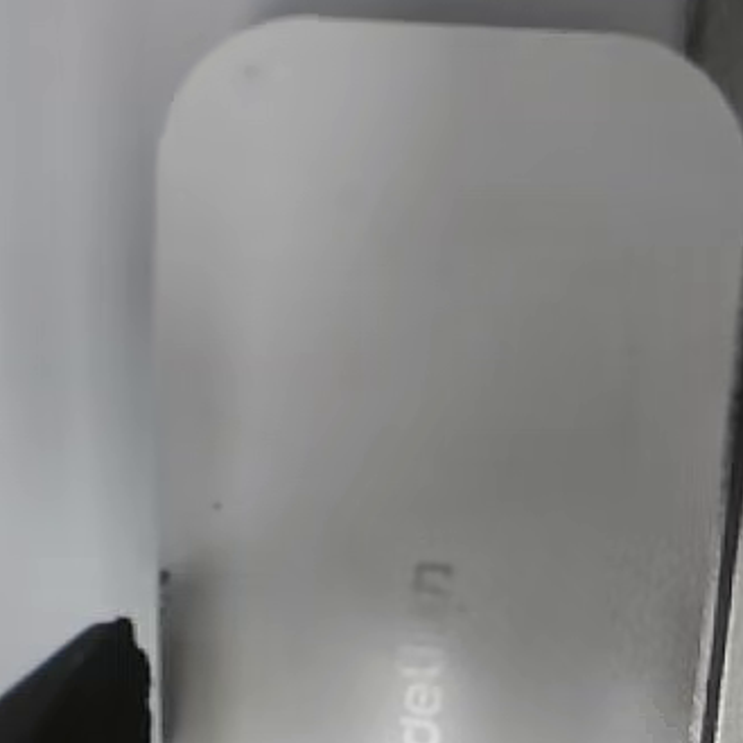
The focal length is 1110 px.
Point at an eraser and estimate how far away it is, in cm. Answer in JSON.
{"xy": [446, 409], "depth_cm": 11.9}
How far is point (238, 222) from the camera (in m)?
0.118
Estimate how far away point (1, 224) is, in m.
0.147
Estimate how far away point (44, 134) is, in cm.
14.4
